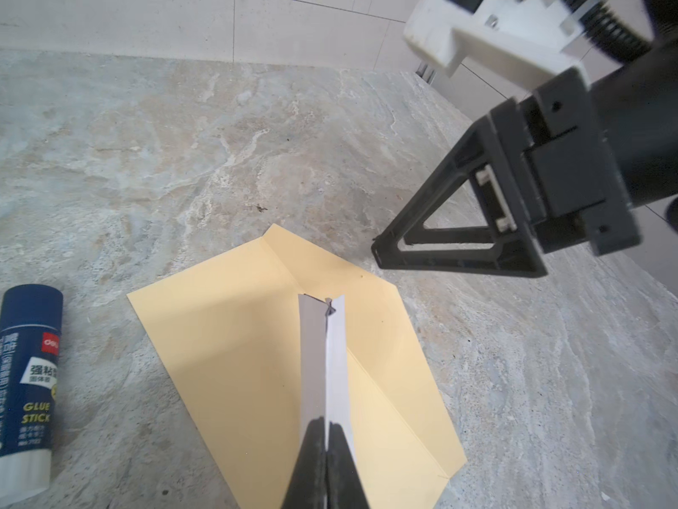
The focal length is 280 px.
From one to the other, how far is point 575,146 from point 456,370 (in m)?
0.181

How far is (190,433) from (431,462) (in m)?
0.157

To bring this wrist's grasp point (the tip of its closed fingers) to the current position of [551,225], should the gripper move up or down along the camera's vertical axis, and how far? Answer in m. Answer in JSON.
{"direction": "up", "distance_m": 0.067}

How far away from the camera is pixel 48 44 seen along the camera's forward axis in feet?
1.074

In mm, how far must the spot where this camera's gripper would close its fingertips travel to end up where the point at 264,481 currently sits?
95

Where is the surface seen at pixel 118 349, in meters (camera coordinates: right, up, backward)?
(-0.137, -0.055, -0.164)

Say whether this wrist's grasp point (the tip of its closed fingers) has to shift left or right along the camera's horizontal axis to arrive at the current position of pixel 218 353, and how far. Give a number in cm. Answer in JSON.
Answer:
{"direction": "left", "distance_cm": 7.4}

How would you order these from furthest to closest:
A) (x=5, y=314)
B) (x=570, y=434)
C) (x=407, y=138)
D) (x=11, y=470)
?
(x=407, y=138) > (x=570, y=434) > (x=5, y=314) > (x=11, y=470)

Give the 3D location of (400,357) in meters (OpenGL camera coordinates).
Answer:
(0.048, -0.078, -0.229)

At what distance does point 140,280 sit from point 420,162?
15.04 inches

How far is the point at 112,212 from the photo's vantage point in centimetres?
21.7

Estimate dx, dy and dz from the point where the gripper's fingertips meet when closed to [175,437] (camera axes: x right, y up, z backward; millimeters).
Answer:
(-85, -40, -58)

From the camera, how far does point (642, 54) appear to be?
0.122 m

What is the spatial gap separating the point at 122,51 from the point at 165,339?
401 millimetres

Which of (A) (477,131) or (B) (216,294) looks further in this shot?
(B) (216,294)

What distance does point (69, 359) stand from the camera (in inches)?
5.98

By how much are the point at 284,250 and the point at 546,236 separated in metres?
0.186

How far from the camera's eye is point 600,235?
0.116m

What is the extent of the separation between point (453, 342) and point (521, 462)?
0.090 metres

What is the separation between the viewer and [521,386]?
10.04 inches

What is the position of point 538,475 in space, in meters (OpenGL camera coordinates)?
(0.147, -0.152, -0.212)

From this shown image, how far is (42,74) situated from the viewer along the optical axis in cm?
28.2

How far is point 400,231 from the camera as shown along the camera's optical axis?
163 millimetres

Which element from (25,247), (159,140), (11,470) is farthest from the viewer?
(159,140)

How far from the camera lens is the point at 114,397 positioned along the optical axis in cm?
14.9

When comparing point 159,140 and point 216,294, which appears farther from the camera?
point 159,140
